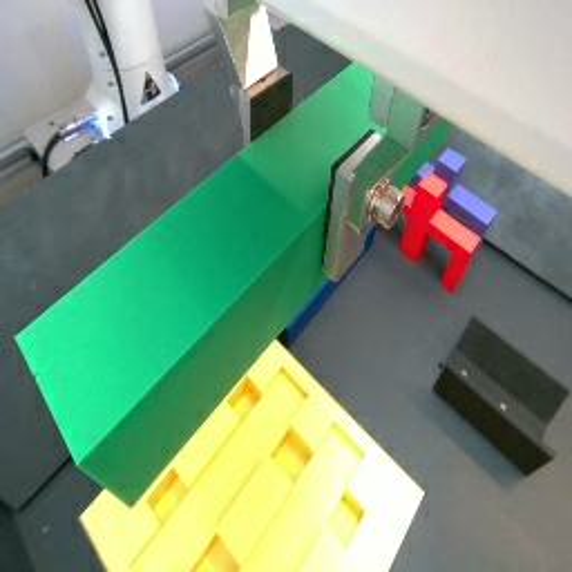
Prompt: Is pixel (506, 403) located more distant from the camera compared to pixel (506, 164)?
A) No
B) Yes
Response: A)

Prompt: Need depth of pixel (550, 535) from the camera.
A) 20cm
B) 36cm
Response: B)

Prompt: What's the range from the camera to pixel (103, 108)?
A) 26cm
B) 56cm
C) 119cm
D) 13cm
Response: B)

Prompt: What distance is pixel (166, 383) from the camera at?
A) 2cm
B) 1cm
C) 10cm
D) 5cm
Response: C)

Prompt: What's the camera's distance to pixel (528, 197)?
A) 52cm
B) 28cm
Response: A)

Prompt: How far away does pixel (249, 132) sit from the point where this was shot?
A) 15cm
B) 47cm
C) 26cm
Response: A)

